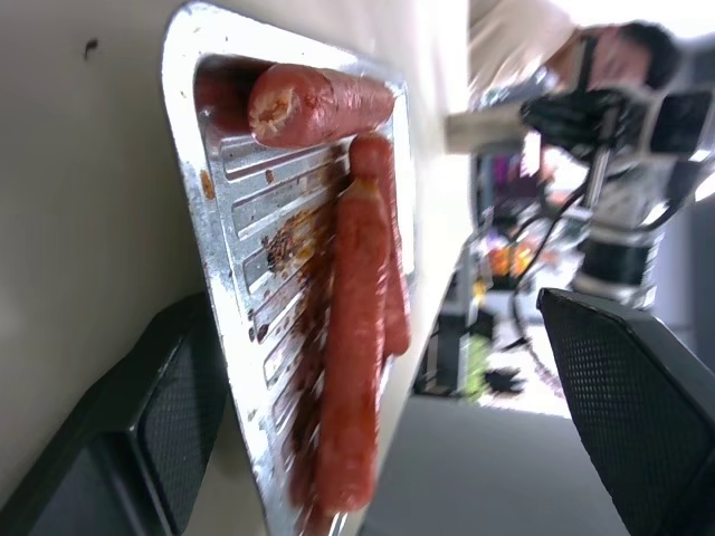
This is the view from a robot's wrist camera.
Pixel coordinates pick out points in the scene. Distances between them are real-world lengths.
distance from point (x=234, y=120) to point (x=615, y=140): 34cm
proximity winner point (x=377, y=149) vs point (x=129, y=194): point (x=129, y=194)
point (x=53, y=345) camera range: 7cm
shallower of point (x=615, y=140) and point (x=234, y=120): point (x=234, y=120)
point (x=663, y=509) camera distance: 6cm
point (x=189, y=203) camera distance: 6cm
point-to-point distance point (x=663, y=509)–point (x=189, y=203): 8cm
point (x=129, y=194) / point (x=53, y=345) distance: 3cm
